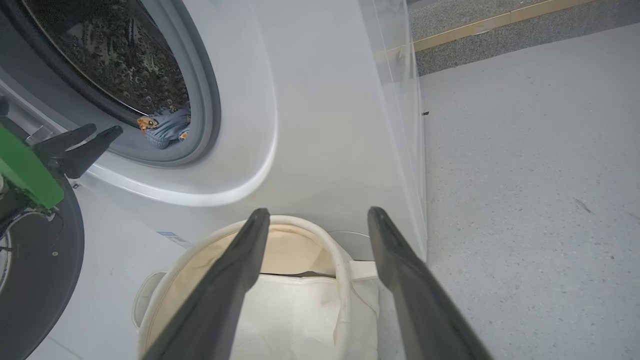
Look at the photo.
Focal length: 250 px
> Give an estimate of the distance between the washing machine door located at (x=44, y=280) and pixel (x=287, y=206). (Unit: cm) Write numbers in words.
Forty centimetres
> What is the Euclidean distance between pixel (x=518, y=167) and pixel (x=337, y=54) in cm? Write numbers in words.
Fifty centimetres
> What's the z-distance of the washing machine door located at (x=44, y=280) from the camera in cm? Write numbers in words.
Thirty-seven centimetres
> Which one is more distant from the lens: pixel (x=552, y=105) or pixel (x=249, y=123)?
Pixel (x=552, y=105)
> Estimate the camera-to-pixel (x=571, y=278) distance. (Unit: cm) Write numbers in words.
Thirty-four centimetres
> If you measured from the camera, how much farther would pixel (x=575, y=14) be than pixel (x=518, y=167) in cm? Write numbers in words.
Twelve centimetres
